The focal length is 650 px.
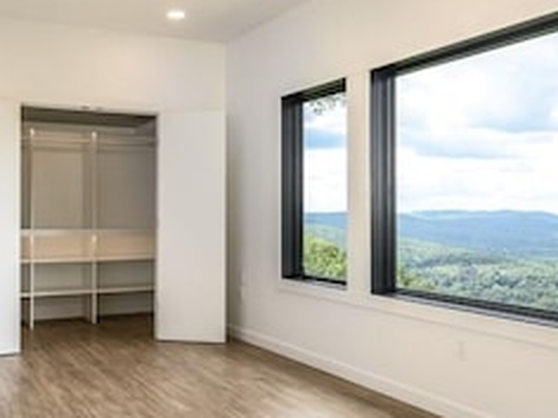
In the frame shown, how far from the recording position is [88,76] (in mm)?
5859

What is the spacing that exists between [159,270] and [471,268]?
301 centimetres

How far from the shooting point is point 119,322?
689cm

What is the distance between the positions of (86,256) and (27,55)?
2.31m

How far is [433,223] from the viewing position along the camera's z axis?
425 centimetres

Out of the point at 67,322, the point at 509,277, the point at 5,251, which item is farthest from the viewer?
the point at 67,322

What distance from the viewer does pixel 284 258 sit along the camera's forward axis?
559cm

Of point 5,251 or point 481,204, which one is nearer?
point 481,204

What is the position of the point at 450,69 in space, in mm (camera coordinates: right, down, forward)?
(1043, -857, 4185)

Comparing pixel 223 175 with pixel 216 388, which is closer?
pixel 216 388

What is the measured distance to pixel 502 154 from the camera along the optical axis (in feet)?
12.7

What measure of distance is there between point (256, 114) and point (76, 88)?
1651 millimetres

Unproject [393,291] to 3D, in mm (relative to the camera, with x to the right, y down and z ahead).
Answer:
(762, 573, 4489)

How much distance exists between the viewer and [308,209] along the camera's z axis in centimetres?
552

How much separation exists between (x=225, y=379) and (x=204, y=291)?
1.45 meters

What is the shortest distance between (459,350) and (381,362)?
0.70 meters

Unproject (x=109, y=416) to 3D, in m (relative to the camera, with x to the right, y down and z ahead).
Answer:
(-1.00, 1.23, 3.69)

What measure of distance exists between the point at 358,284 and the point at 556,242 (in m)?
1.44

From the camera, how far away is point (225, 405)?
157 inches

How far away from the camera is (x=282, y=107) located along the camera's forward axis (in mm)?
5637

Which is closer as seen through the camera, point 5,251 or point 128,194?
point 5,251

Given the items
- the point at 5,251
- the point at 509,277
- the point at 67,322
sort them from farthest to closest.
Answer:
1. the point at 67,322
2. the point at 5,251
3. the point at 509,277

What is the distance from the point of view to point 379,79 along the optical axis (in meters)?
4.60
